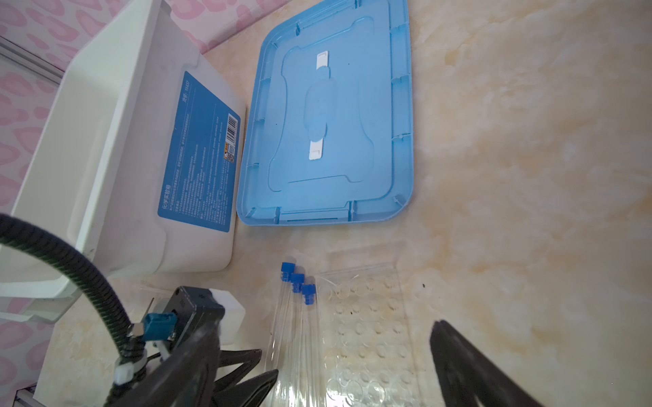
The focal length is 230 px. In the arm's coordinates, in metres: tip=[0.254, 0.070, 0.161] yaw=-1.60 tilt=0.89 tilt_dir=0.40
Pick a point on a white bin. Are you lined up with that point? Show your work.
White bin: pixel (91, 195)
Where the gripper would land if lowered straight down: (393, 304)
Offset right in the picture ≈ -0.202 m
Offset up in the picture ≈ 0.085 m
Picture right, in the arm's axes = (cos(yaw), sin(yaw)) = (cos(-1.60), sin(-1.60)) = (-0.029, -1.000)
Picture up, in the arm's axes = (-sin(yaw), cos(yaw)) = (1.000, -0.029)
Move = offset right × picture right + offset up × picture up = -0.202 × (-0.029, -1.000) + 0.085 × (1.000, -0.029) = (0.091, 0.200) m
Goal = tip + move = (0.254, 0.070) + (0.091, 0.200) = (0.345, 0.270) m
Length of the move = √(0.091² + 0.200²) = 0.220 m
Lined up (within 0.02 m)? 0.220 ≥ 0.02, so no
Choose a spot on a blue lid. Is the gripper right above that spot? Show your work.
Blue lid: pixel (327, 156)
Where the gripper would land if lowered straight down: (393, 304)
Offset right in the picture ≈ -0.066 m
Offset up in the picture ≈ 0.166 m
Picture right, in the arm's axes = (cos(yaw), sin(yaw)) = (cos(-1.60), sin(-1.60)) = (-0.029, -1.000)
Picture up, in the arm's axes = (-sin(yaw), cos(yaw)) = (1.000, -0.029)
Move = offset right × picture right + offset up × picture up = -0.066 × (-0.029, -1.000) + 0.166 × (1.000, -0.029) = (0.168, 0.061) m
Goal = tip + move = (0.254, 0.070) + (0.168, 0.061) = (0.422, 0.131) m
Length of the move = √(0.168² + 0.061²) = 0.179 m
Lined up (within 0.02 m)? 0.179 ≥ 0.02, so no
